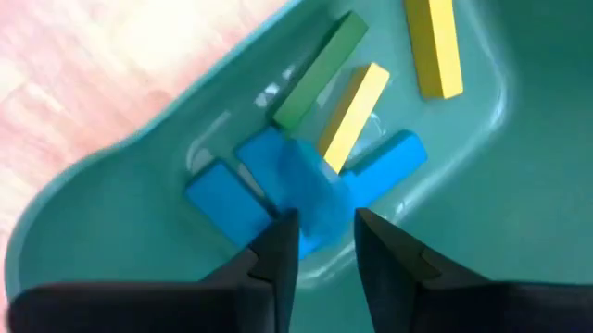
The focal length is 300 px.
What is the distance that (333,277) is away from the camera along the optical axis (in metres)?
0.23

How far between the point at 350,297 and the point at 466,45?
0.20 m

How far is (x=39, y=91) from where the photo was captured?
0.16 m

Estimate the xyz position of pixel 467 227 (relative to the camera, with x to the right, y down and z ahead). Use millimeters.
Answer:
(111, 39, 197)

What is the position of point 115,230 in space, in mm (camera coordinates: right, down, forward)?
(-74, 26, 120)

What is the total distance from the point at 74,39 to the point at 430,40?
0.671 feet

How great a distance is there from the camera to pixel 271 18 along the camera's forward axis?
0.11 metres

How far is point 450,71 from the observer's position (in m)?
0.19

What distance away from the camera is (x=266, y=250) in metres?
0.07

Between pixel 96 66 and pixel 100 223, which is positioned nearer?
pixel 100 223

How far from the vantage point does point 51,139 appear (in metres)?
0.17

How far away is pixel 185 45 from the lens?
17.4 cm

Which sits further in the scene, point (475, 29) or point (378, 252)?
point (475, 29)

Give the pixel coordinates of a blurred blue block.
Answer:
(310, 198)

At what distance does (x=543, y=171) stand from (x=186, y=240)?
23.0 cm

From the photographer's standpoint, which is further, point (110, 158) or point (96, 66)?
point (96, 66)

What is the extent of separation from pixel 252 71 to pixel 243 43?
2.90 inches

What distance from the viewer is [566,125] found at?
19.5 cm
